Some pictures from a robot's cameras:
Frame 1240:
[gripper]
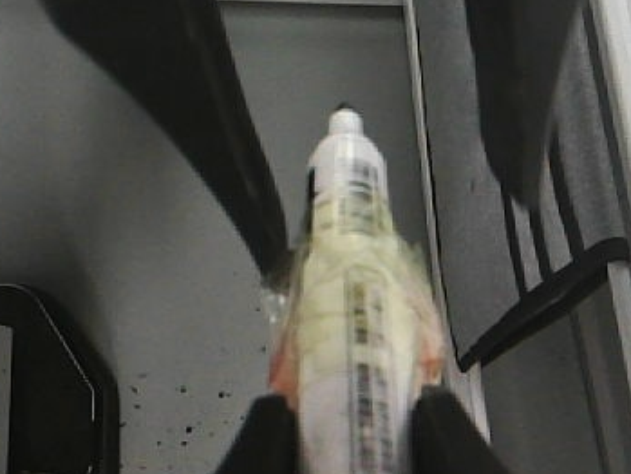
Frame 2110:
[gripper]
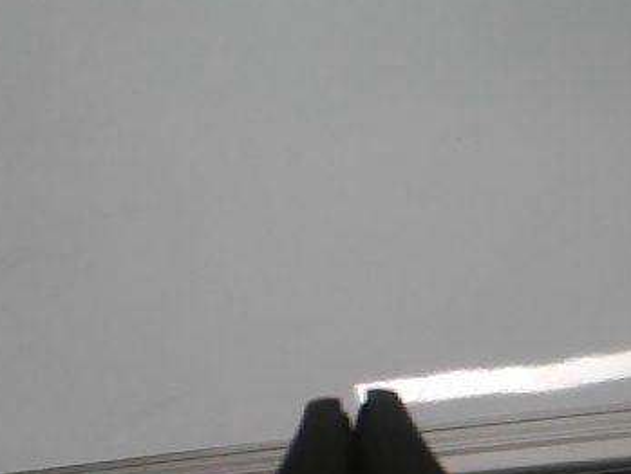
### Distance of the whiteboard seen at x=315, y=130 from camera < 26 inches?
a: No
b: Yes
b: Yes

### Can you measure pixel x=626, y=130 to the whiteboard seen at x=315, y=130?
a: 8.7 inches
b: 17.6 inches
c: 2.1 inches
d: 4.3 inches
d: 4.3 inches

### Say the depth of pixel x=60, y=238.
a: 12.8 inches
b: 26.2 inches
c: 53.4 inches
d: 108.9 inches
a: 12.8 inches

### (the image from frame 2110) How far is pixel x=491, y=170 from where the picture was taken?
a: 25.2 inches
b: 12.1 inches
b: 12.1 inches

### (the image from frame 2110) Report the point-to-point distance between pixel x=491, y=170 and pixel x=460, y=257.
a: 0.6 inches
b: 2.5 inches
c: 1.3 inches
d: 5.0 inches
c: 1.3 inches

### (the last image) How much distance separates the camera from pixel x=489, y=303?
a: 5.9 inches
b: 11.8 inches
b: 11.8 inches

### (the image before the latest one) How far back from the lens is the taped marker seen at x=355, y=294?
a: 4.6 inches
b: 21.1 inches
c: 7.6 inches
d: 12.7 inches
a: 4.6 inches

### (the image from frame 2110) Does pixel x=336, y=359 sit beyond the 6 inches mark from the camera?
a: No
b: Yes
b: Yes

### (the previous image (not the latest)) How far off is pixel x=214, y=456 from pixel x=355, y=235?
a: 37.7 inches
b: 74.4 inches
a: 37.7 inches

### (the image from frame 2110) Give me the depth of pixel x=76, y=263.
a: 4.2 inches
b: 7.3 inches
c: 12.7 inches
c: 12.7 inches

